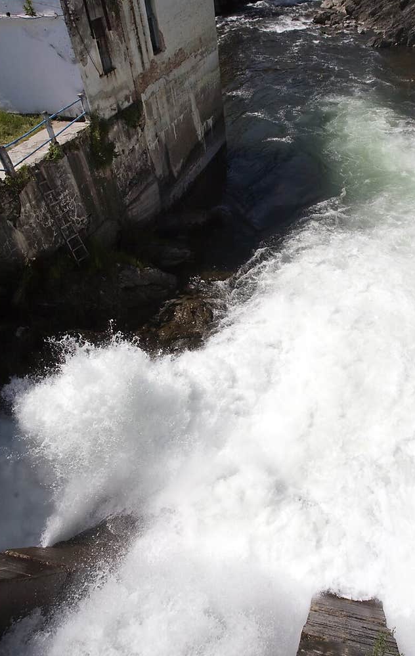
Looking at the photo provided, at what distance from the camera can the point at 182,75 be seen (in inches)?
735

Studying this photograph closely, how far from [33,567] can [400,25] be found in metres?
41.5

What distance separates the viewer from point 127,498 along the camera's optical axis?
11.4 m

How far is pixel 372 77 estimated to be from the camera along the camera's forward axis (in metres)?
29.5

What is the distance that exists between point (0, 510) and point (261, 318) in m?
8.55

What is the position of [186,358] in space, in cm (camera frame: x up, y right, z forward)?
(-87, -59, 1382)

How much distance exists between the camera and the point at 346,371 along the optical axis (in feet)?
42.6

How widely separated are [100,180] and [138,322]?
4728mm

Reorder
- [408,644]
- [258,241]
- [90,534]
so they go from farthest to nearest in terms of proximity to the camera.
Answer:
[258,241] → [90,534] → [408,644]

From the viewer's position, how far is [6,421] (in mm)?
12137

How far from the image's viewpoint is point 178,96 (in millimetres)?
18590

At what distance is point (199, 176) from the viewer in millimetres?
21528

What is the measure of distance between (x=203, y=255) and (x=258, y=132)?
1135cm

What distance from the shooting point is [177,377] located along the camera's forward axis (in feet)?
43.5

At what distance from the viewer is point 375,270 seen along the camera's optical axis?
51.1 ft

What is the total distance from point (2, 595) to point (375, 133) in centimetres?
2421

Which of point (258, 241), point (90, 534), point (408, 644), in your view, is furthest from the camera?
point (258, 241)

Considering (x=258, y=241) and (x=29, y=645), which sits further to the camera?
(x=258, y=241)

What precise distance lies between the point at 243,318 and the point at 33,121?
9.09 metres

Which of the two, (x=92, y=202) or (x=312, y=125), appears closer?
(x=92, y=202)

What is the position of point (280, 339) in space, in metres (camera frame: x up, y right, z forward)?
(-0.31, 2.22, 14.11)

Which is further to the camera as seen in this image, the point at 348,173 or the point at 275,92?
the point at 275,92

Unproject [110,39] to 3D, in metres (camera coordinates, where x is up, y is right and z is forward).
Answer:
(8.96, -3.00, 14.06)
